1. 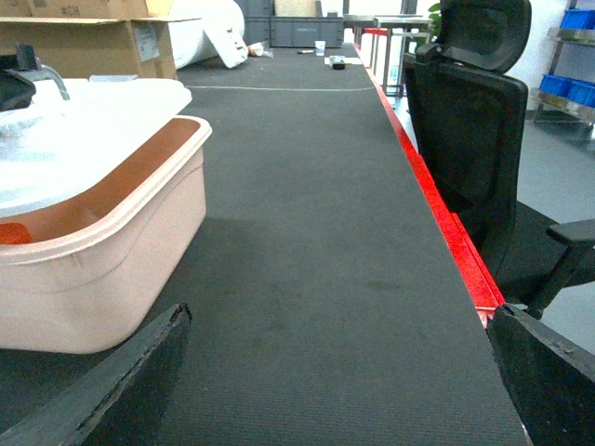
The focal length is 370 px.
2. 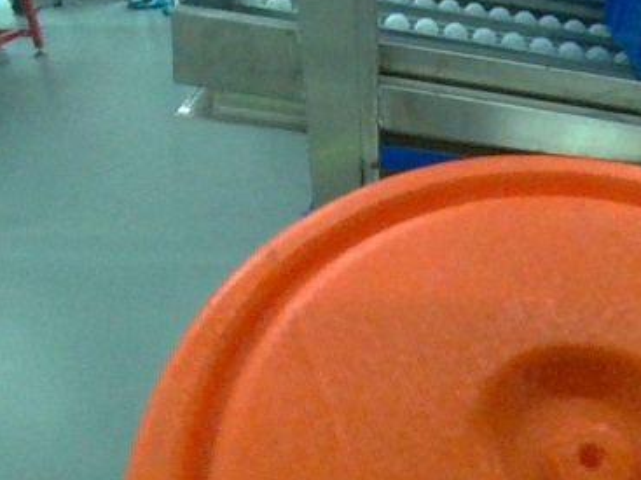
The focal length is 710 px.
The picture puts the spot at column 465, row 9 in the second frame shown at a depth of 99.9 cm.
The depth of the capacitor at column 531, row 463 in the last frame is 6.8 cm.
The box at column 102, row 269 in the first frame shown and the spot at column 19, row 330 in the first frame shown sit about 10.2 cm from each other.
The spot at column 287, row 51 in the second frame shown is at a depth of 67.6 cm.
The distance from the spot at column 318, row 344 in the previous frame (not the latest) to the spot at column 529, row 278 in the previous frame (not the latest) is 94.0 cm.
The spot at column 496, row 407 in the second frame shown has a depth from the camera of 7.0 cm.
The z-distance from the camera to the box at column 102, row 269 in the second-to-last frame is 29.4 cm.
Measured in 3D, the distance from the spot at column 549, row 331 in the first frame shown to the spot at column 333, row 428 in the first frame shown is 25.5 cm.
